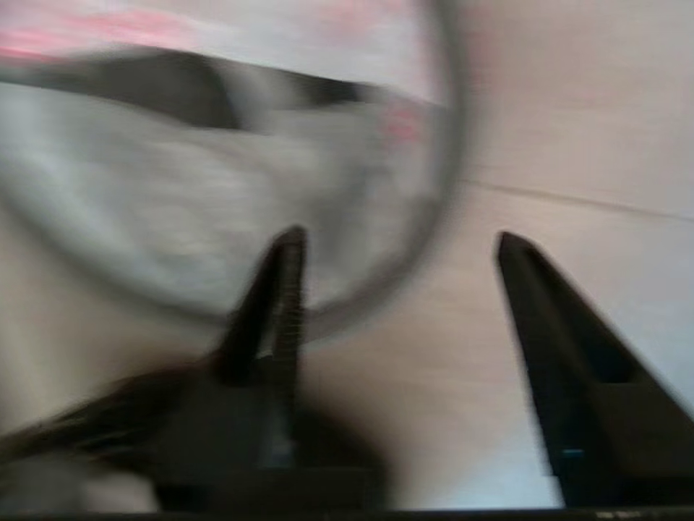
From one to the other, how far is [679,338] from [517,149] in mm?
269

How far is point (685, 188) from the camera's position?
40.2 centimetres

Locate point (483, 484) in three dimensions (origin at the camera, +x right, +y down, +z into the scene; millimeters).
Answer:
(196, 319, 649)

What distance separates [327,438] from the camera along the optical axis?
677mm

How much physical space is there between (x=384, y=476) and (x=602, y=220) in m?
0.493

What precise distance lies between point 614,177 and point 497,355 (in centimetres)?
24.1

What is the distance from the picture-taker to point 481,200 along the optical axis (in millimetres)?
462

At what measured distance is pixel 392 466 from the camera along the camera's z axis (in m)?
0.692

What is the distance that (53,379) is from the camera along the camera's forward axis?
84.0cm

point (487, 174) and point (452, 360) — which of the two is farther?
point (452, 360)

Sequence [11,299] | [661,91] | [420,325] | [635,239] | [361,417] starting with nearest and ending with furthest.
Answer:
[661,91]
[635,239]
[420,325]
[361,417]
[11,299]

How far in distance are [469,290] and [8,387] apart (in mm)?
886

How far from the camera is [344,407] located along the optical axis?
0.658 m

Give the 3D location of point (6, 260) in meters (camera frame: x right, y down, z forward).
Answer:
(-0.519, 0.001, 0.726)

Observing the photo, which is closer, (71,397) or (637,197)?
(637,197)

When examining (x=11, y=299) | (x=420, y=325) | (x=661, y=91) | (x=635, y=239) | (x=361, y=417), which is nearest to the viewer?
(x=661, y=91)

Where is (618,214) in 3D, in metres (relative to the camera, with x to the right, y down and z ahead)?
(0.259, -0.044, 0.430)

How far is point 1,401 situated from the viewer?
35.42 inches

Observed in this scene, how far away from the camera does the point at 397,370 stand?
1.964ft

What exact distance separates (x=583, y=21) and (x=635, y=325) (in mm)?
307

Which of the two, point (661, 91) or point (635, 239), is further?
point (635, 239)

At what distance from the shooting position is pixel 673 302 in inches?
17.85

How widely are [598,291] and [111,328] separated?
0.677m
